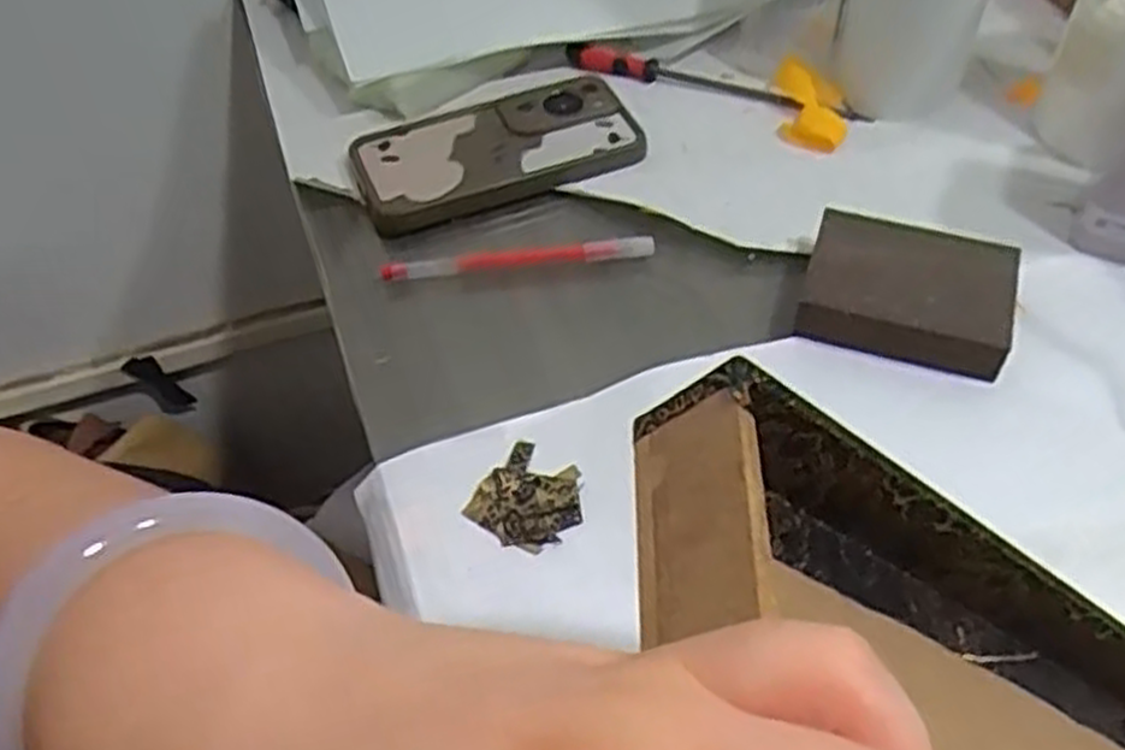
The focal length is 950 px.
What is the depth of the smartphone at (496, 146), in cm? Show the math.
Edges: (360, 191), (631, 114)
Real span across the line of sight ≈ 16.4 cm
Span in pixels = √((631 - 360)² + (191 - 114)²) = 282 px
Distance from the camera = focal length × real span / span in pixels = 950 × 16.4 / 282 = 55.2 cm
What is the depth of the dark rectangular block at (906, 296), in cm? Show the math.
Edges: (806, 269), (1014, 319)
Real span across the line of sight ≈ 10.5 cm
Span in pixels = √((1014 - 806)² + (319 - 269)²) = 214 px
Distance from the camera = focal length × real span / span in pixels = 950 × 10.5 / 214 = 46.6 cm
